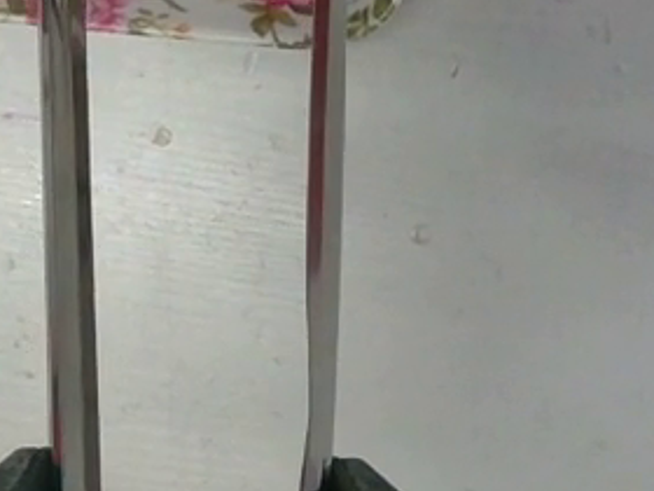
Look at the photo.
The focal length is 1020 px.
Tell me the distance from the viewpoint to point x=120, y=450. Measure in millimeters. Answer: Approx. 321 mm
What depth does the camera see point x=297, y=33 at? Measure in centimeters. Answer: Approx. 26.4 cm
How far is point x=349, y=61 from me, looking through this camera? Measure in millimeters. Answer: Approx. 280 mm
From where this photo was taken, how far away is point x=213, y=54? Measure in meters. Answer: Approx. 0.280 m
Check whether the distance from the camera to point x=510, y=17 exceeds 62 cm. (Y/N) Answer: N
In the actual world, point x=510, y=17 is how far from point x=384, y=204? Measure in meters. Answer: Approx. 0.059 m
